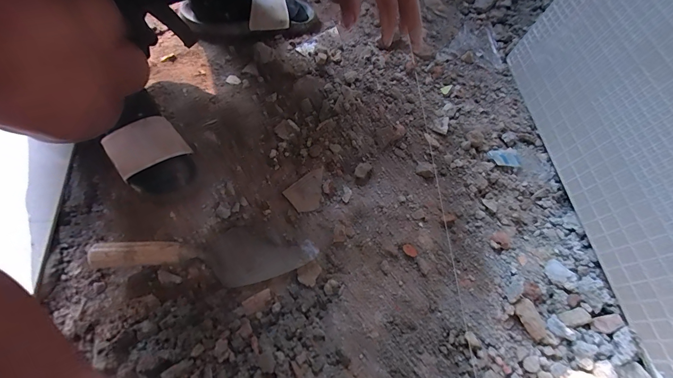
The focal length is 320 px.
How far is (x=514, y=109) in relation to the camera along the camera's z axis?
0.63 m

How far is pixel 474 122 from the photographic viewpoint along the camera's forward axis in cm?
63.1

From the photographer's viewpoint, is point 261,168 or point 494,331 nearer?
point 494,331

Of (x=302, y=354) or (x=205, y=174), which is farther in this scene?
(x=205, y=174)

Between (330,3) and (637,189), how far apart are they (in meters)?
0.66

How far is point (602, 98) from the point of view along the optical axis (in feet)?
1.60

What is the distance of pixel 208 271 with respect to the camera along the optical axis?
1.604 ft

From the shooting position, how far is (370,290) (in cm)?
49.8

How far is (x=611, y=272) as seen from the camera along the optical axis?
483mm

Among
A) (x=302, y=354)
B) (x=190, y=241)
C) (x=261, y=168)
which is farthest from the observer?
(x=261, y=168)

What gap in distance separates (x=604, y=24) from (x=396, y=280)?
0.50m

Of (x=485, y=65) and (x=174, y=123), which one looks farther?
(x=485, y=65)

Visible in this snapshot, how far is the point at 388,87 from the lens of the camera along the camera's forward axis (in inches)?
24.39

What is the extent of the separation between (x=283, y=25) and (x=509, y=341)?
0.69m

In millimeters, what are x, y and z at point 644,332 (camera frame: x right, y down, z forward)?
(421, 197, 441)

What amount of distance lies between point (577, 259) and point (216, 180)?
0.61 m

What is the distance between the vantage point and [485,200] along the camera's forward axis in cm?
56.1

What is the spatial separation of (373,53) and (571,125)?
37.5cm

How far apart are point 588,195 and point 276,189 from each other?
0.51 meters

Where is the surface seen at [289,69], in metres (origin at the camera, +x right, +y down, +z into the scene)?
(-0.094, -0.238, 0.643)

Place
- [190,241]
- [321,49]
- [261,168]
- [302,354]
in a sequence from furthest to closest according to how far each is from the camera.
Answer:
1. [321,49]
2. [261,168]
3. [190,241]
4. [302,354]

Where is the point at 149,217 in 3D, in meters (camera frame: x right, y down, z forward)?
(-0.302, 0.046, 0.519)

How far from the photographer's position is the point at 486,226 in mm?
542
